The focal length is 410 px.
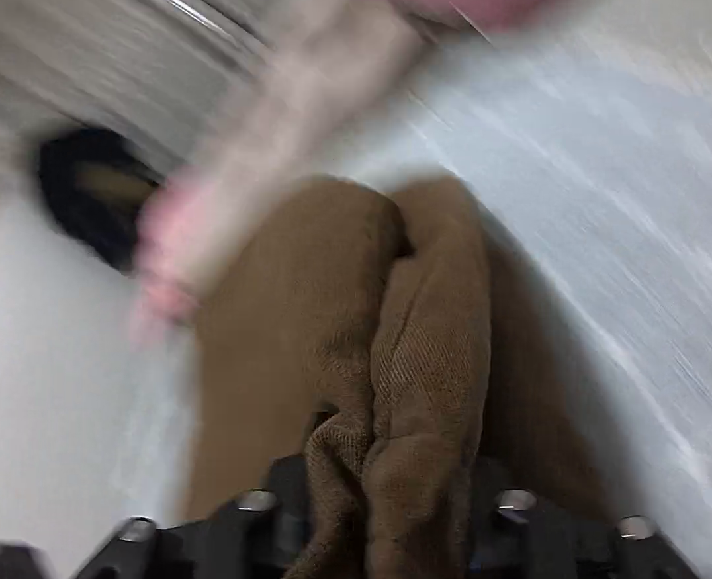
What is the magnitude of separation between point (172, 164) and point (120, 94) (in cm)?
53.3

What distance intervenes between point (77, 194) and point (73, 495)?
4.880 feet

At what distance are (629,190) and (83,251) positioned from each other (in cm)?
242.6

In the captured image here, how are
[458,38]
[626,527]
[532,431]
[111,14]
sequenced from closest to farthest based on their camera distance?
[626,527] < [532,431] < [458,38] < [111,14]

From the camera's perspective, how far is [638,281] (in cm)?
16.8

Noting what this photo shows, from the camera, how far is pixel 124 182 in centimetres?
191.2

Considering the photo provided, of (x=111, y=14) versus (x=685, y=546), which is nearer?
(x=685, y=546)

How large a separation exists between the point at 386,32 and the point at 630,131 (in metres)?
0.44

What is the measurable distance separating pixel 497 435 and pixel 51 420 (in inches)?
72.05

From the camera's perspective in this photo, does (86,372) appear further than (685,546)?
Yes

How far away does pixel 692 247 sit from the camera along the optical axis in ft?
0.49

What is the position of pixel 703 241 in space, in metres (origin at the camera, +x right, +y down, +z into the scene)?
(0.169, -0.027, 0.147)

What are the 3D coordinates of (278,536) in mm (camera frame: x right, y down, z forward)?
(-17, 52, 75)

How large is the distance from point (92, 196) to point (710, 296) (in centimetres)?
236.8

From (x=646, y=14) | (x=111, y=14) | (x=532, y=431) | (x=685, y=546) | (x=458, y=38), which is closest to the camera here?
(x=685, y=546)

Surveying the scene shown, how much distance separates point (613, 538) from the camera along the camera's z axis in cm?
6.2

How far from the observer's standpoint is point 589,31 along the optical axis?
29.2cm

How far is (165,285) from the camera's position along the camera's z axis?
99.2 cm

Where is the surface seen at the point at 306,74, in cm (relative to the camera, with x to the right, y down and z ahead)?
(-8.8, -35.9, 61.5)

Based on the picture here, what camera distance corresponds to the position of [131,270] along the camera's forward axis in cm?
210.0

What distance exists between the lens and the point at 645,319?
0.513ft

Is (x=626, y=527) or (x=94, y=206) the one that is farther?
(x=94, y=206)

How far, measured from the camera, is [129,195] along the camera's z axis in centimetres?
192.0
